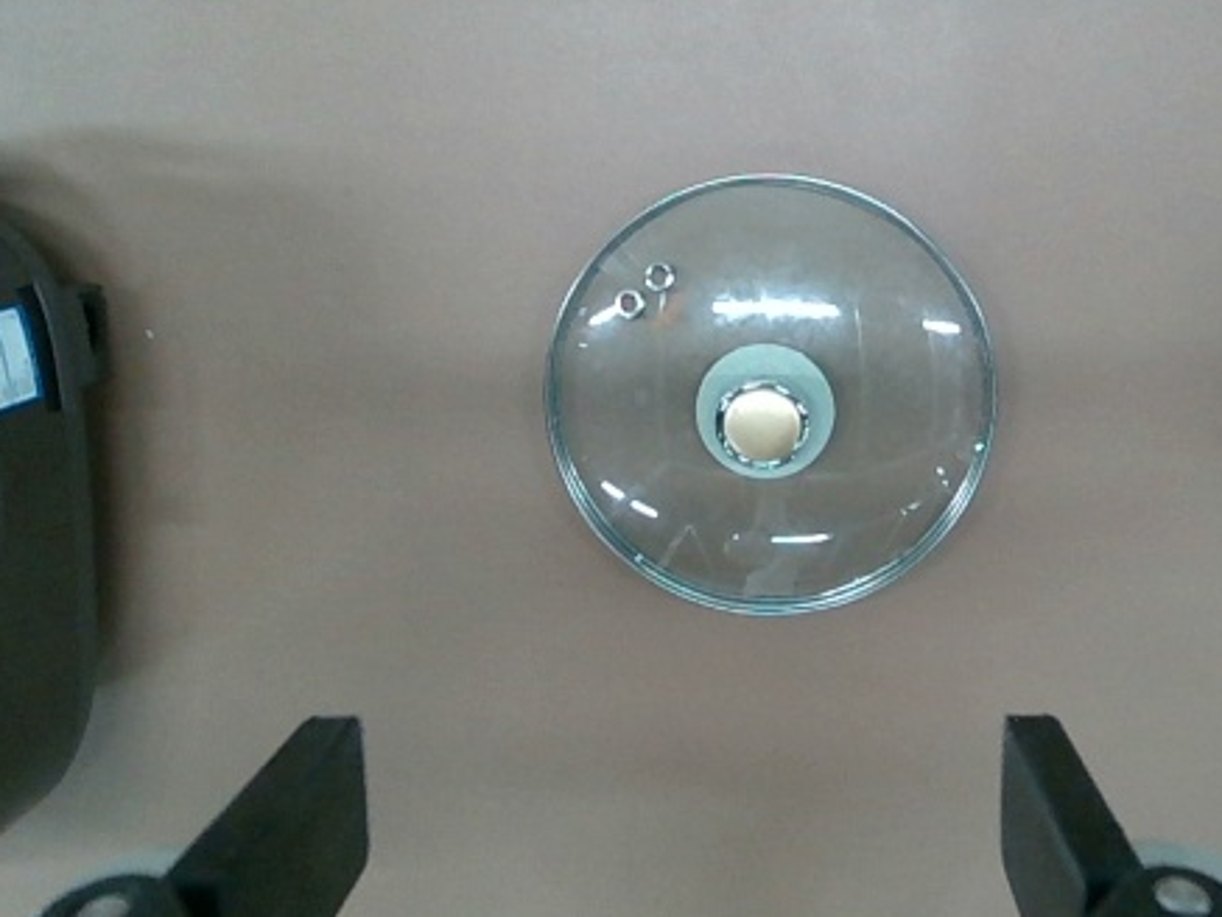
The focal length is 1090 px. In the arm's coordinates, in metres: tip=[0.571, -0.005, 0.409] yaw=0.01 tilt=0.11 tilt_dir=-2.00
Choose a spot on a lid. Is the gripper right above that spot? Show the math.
Lid: at (775, 362)
Spot straight below the gripper: (772, 301)
Error right in the picture ≈ 0.003 m
Error up in the picture ≈ -0.026 m
Picture right, in the arm's axes = (cos(yaw), sin(yaw)) = (cos(0.01), sin(0.01)) = (1.000, 0.010)
Picture up, in the arm's axes = (-sin(yaw), cos(yaw)) = (-0.010, 1.000)
Move = error right · picture right + error up · picture up = 0.003 · (1.000, 0.010) + (-0.026) · (-0.010, 1.000) = (0.003, -0.026) m
Target = tip + move = (0.571, -0.005) + (0.003, -0.026) = (0.574, -0.031) m
Length of the move = √(0.003² + (-0.026)²) = 0.026 m
Lined up (within 0.02 m)? 0.026 ≥ 0.02, so no
